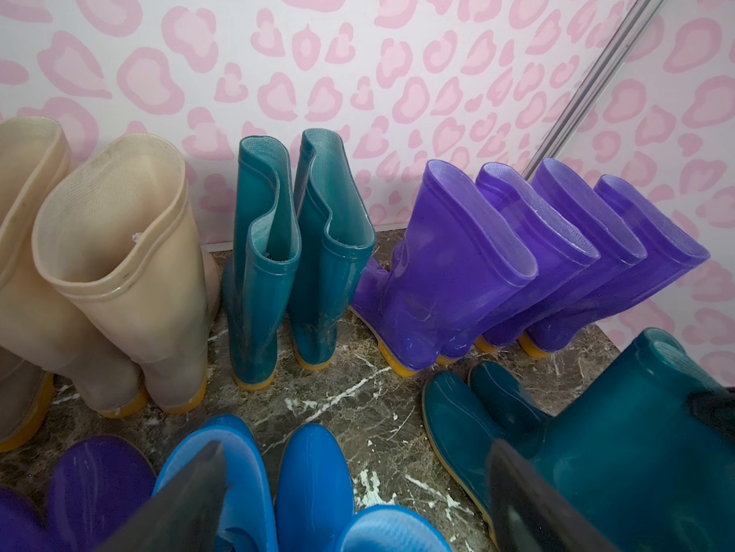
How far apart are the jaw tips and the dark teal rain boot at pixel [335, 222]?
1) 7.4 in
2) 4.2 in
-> 1) 7.4 in
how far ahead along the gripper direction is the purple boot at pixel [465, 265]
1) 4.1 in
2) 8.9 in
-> 2) 8.9 in
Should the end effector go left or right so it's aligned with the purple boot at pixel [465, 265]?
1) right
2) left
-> 1) right
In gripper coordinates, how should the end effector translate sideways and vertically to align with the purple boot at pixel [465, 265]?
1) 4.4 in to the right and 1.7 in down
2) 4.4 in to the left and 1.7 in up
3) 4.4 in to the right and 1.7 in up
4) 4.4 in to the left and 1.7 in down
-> 1) 4.4 in to the right and 1.7 in down
